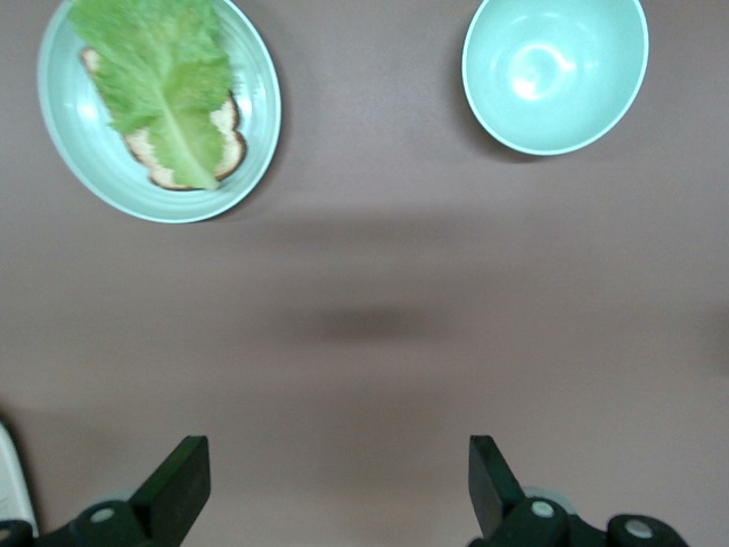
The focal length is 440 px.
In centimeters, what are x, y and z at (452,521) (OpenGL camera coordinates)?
(9.6, -27.7, -49.9)

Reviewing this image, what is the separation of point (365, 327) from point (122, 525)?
344mm

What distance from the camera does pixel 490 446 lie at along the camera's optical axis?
13.8cm

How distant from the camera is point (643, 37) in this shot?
1.048 feet

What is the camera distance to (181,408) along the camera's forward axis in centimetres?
46.9

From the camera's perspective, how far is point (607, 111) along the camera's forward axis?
33.9cm

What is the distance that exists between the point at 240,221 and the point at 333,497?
321mm

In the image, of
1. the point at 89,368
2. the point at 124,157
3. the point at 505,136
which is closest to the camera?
the point at 505,136

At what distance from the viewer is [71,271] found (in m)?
0.43

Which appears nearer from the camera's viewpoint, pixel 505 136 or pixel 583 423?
pixel 505 136

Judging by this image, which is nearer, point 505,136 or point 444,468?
point 505,136

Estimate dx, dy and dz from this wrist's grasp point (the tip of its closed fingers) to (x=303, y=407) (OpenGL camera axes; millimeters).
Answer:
(-58, -74, -300)

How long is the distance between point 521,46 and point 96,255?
1.407ft

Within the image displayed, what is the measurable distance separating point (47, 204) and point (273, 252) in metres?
0.22

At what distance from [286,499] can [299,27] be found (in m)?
0.48

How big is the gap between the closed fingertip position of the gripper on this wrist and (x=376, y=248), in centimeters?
26.9

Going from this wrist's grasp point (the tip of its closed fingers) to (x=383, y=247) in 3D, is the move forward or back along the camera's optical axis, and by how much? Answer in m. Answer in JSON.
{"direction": "forward", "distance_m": 0.253}

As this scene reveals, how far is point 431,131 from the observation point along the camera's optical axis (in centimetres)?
38.8

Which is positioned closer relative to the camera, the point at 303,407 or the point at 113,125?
the point at 113,125

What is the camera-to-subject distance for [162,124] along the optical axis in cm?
35.8

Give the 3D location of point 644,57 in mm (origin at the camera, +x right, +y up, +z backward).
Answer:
(203, 162, -321)

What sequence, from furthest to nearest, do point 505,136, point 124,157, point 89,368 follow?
point 89,368
point 124,157
point 505,136

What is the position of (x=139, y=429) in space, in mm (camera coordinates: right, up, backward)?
(-249, -164, -478)

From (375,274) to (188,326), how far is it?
0.20 meters

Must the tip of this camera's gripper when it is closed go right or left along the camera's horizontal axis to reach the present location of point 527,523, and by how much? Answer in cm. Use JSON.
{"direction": "right", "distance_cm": 4.7}

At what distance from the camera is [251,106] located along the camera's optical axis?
380 mm

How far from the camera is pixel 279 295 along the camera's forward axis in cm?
43.2
